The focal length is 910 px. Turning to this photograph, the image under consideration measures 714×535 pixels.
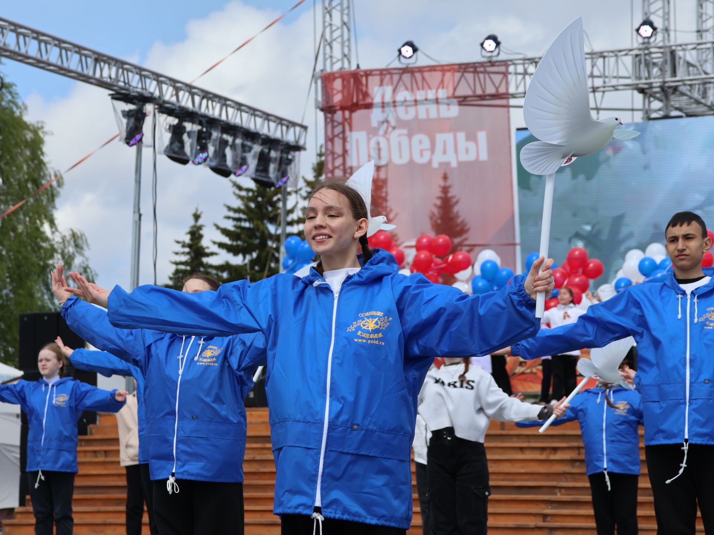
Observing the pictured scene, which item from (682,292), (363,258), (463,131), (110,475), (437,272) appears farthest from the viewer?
(463,131)

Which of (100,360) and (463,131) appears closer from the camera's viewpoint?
(100,360)

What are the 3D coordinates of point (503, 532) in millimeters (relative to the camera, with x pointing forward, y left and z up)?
(7895, -1280, -2311)

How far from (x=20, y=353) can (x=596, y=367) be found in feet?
25.5

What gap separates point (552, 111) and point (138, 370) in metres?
3.07

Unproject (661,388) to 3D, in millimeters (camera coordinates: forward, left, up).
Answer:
(4109, -1380, -548)

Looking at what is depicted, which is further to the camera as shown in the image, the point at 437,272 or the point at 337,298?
the point at 437,272

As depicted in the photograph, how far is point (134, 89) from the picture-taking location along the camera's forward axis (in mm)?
12828

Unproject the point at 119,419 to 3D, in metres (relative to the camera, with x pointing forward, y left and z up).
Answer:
(8.54, 2.24, -1.43)

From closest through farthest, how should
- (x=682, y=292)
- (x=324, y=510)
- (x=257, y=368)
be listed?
(x=324, y=510)
(x=682, y=292)
(x=257, y=368)

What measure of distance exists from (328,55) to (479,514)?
11829 mm

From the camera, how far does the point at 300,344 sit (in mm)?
2844

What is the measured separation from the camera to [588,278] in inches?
545

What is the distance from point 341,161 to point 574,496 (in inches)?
360

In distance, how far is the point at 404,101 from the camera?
53.5 ft

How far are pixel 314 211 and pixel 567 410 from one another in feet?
15.7

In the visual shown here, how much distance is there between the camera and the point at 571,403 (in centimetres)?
720

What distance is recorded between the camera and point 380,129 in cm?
1630

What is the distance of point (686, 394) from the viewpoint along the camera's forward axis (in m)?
4.03

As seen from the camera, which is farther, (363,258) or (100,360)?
(100,360)

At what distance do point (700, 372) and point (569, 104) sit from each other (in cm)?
181

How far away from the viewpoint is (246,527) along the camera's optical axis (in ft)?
28.2

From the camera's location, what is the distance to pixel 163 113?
13.5 metres
